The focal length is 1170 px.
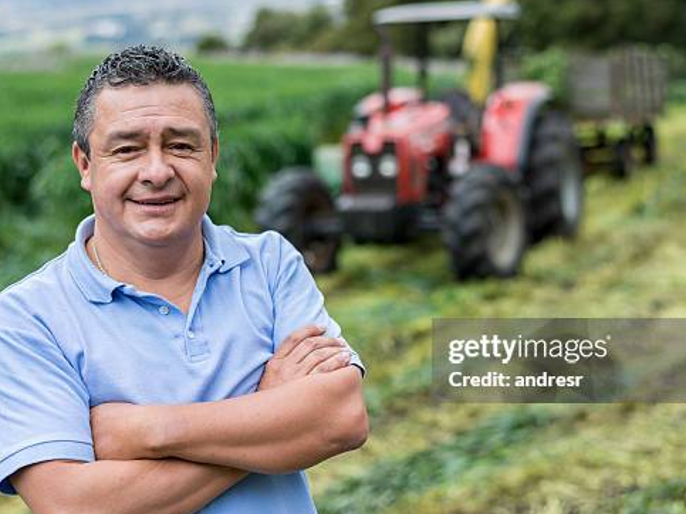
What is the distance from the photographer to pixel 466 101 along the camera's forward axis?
869cm

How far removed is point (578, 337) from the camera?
6.59m

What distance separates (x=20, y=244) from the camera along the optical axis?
817 cm

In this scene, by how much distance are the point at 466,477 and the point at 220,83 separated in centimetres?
1450

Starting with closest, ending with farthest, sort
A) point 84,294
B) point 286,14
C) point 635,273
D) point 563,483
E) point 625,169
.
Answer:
point 84,294, point 563,483, point 635,273, point 625,169, point 286,14

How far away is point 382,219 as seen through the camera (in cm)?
756

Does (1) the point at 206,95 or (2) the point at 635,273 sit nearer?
(1) the point at 206,95

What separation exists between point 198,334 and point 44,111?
10440mm

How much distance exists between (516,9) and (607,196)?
9.88ft

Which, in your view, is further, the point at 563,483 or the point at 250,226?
the point at 250,226

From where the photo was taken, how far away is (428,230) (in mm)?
7875

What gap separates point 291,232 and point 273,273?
567cm

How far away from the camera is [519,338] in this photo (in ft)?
20.9

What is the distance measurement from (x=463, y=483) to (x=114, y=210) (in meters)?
2.86

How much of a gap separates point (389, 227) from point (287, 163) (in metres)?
2.56

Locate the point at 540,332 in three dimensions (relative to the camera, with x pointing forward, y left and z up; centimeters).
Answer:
(641, -108, -42)

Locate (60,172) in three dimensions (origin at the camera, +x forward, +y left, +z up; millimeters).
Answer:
(8257, 1990, 595)

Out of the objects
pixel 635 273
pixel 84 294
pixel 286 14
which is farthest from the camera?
pixel 286 14

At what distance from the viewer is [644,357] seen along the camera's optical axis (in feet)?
19.2

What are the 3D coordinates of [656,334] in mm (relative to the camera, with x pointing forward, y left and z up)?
(6244, -1681, -414)

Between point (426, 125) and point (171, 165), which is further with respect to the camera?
point (426, 125)

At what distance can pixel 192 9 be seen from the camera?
21868mm

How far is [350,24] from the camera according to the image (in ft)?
141
